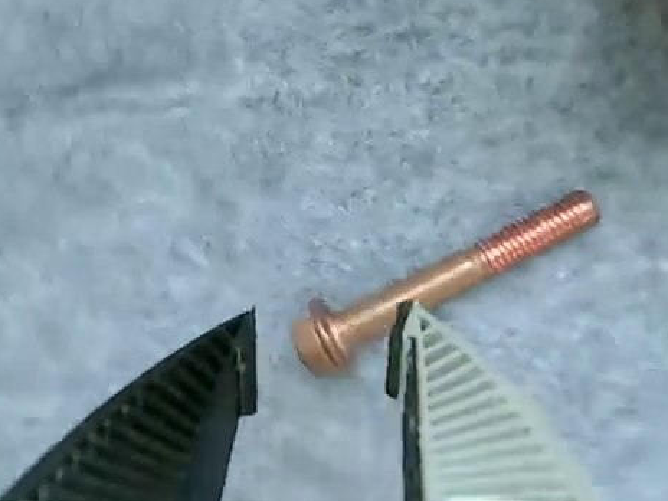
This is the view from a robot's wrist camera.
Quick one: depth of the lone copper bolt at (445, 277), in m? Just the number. 0.150
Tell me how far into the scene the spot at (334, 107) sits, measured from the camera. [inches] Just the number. 5.6
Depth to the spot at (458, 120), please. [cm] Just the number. 14.2
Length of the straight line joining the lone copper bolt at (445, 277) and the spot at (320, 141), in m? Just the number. 0.041
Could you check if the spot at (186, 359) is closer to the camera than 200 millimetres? Yes.
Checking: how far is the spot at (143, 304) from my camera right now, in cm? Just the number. 15.7
